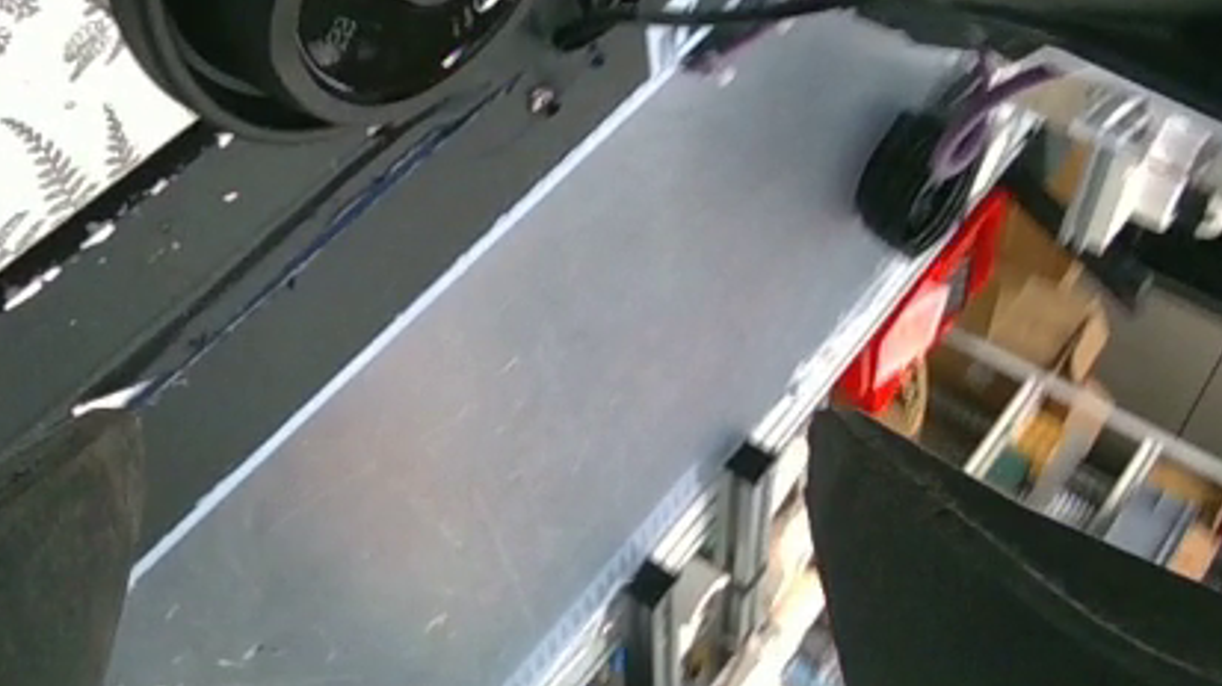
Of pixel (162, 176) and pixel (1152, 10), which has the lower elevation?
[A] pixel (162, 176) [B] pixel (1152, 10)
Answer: A
